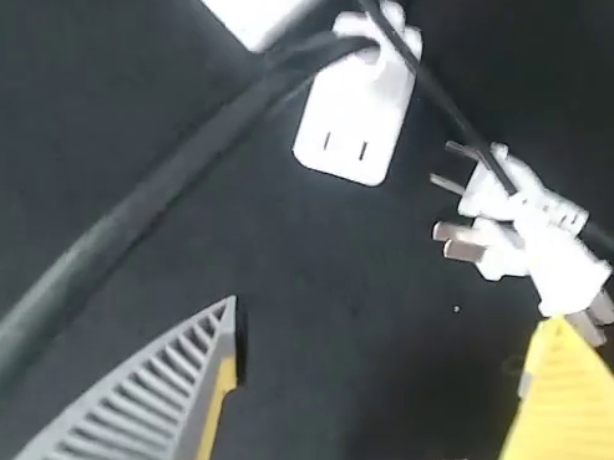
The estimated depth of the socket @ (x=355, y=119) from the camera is 18.1 cm.
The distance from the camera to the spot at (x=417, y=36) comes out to 18.7 cm.
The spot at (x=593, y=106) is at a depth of 19.2 cm.
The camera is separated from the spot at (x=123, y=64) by 19.5 cm.
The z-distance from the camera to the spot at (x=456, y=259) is 20.2 cm.
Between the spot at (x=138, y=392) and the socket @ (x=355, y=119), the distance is 11.5 cm.
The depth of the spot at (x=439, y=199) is 19.9 cm.
